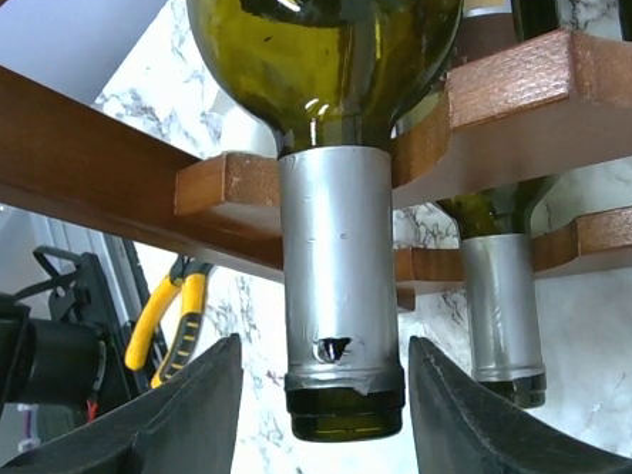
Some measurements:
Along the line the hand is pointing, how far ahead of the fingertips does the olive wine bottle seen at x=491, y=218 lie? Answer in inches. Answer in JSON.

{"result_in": 3.0}

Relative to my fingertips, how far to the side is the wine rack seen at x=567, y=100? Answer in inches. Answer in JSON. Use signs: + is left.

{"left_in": -1.9}

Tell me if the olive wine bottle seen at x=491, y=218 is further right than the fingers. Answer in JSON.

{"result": true}

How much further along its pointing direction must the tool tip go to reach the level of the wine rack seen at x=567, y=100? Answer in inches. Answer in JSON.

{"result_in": 0.5}

